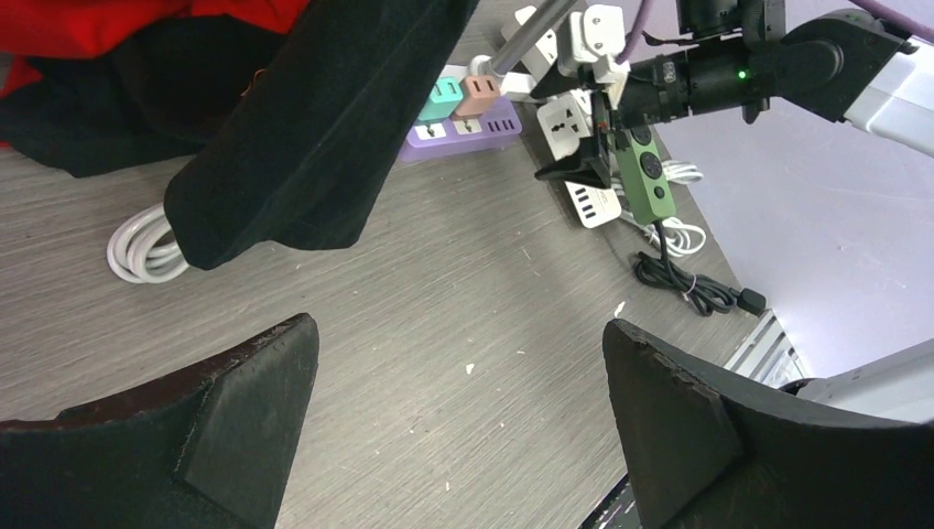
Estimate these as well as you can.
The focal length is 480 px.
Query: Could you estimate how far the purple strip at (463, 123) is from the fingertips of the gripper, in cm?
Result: 39.6 cm
